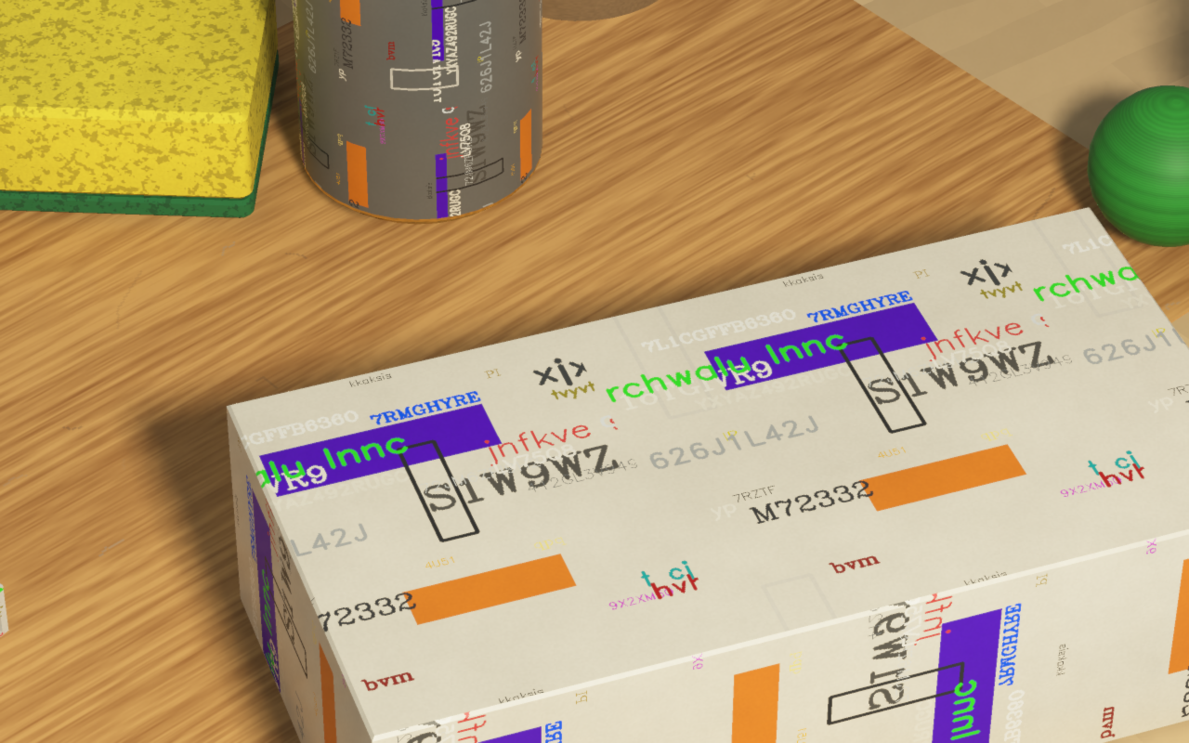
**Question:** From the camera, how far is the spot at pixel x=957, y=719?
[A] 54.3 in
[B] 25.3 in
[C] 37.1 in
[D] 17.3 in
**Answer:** C

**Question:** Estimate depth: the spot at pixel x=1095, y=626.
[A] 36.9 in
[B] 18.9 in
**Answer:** A

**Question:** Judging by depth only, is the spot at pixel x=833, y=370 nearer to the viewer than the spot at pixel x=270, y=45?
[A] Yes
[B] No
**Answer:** A

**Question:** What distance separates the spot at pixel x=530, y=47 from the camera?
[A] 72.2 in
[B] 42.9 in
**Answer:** B

